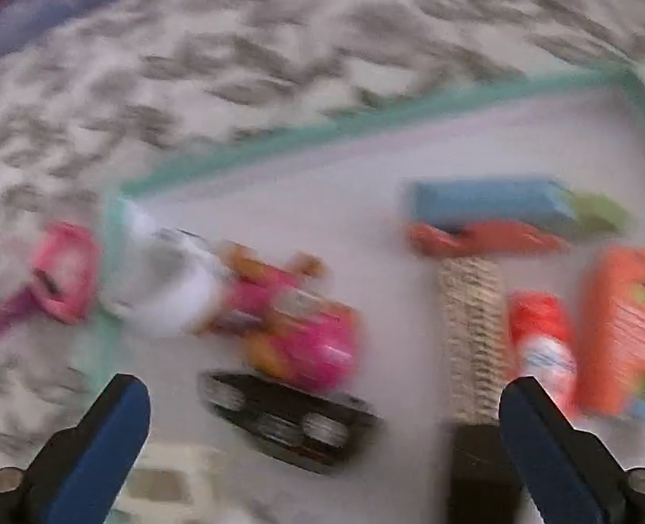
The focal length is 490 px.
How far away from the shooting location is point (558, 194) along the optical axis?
0.586 ft

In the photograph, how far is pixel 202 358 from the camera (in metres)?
0.23

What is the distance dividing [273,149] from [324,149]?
1.05 inches

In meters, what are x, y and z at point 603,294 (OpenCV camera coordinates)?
(0.115, 0.014, 0.175)

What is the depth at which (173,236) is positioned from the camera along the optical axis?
220 mm

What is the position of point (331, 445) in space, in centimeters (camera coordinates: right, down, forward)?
(0.3, 6.7, 16.9)

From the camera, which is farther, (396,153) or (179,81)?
(179,81)

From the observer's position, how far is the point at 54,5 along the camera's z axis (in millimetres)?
419

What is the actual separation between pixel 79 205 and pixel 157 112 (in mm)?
86

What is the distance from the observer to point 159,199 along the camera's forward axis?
267mm

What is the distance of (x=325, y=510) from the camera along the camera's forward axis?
188 mm

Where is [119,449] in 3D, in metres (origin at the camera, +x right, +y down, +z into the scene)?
(-0.042, 0.040, 0.090)

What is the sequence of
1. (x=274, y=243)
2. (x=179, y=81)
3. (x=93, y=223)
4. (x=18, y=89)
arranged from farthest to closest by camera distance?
(x=18, y=89)
(x=179, y=81)
(x=93, y=223)
(x=274, y=243)

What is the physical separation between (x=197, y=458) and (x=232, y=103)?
8.63 inches

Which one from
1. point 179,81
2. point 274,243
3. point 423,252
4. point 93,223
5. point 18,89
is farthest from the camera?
point 18,89

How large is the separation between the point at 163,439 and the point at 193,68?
10.03 inches

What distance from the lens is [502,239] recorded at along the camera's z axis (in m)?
0.20

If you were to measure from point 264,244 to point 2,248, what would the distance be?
0.22m

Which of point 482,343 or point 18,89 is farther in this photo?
point 18,89

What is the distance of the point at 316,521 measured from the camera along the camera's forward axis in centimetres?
18.7

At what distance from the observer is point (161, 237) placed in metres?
0.22

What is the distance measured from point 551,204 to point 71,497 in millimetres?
185
